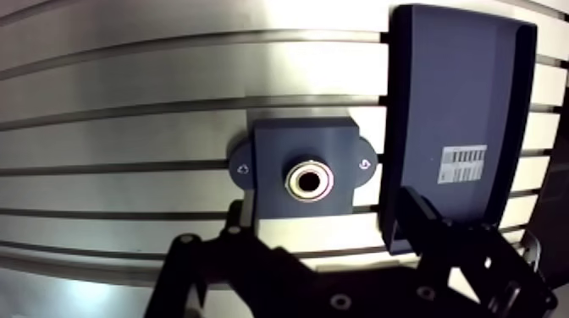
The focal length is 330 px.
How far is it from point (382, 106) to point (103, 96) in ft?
0.730

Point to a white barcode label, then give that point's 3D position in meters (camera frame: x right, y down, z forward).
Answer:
(466, 163), at (0.177, 0.001, 0.259)

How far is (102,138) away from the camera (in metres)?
0.248

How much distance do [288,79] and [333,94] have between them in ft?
0.117

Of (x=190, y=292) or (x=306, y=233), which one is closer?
(x=190, y=292)

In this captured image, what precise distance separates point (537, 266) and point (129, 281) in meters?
0.511

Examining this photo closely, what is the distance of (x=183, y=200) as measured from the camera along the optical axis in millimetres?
274

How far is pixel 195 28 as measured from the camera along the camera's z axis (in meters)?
0.215

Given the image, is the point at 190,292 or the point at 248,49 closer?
the point at 190,292

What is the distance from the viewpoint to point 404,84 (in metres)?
0.214

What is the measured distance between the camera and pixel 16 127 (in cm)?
24.3

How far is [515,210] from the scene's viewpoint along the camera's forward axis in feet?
0.967

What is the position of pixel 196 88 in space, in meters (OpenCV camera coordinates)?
(-0.057, -0.055, 0.234)

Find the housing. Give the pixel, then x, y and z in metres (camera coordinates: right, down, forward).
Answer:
(303,139), at (0.022, -0.016, 0.227)

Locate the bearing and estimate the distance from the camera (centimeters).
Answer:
[307,181], 23.7 centimeters

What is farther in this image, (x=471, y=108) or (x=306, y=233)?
(x=306, y=233)

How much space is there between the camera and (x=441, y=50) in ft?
0.714

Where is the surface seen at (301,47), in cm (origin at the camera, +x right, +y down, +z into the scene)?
(2.1, -8.3, 22.4)

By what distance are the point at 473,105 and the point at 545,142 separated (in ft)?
0.420

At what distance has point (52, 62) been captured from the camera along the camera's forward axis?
22.3 cm

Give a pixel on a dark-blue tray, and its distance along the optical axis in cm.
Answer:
(457,92), 23.2 cm
